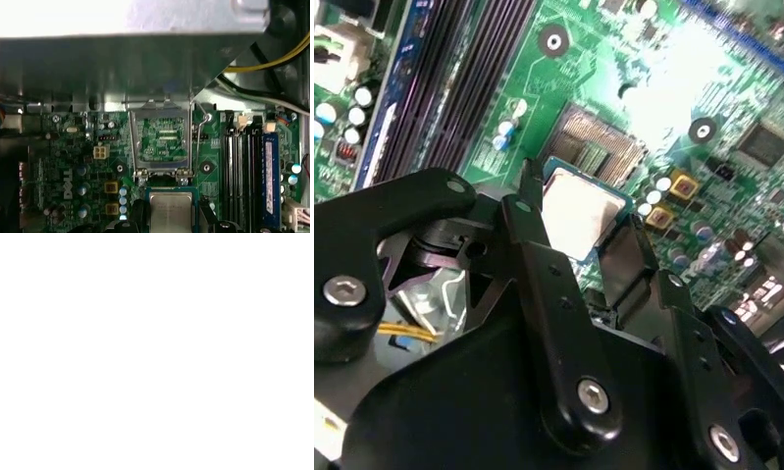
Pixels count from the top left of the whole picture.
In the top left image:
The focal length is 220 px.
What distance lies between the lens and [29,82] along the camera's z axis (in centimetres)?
10.4

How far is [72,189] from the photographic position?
19.1cm

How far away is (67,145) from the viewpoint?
7.59 inches

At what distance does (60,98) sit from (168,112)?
0.086 metres

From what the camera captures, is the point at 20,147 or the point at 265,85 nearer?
the point at 20,147

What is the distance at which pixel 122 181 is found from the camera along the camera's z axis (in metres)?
0.189

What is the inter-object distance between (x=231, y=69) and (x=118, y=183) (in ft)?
0.420

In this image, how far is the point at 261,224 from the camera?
173 millimetres

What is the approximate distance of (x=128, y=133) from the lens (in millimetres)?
191

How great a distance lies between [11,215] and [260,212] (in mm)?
183

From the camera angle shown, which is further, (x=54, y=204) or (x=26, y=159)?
(x=54, y=204)

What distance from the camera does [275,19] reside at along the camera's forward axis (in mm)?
201

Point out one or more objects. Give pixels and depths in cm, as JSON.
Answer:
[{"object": "cpu", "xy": [171, 212], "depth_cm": 14.8}]

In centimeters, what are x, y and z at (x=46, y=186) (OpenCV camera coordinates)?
(-9.6, 6.2, 19.2)

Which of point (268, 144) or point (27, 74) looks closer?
point (27, 74)

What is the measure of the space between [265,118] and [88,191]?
6.51 inches

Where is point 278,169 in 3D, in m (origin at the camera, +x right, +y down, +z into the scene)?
(0.088, 0.038, 0.153)

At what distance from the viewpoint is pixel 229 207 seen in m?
0.182
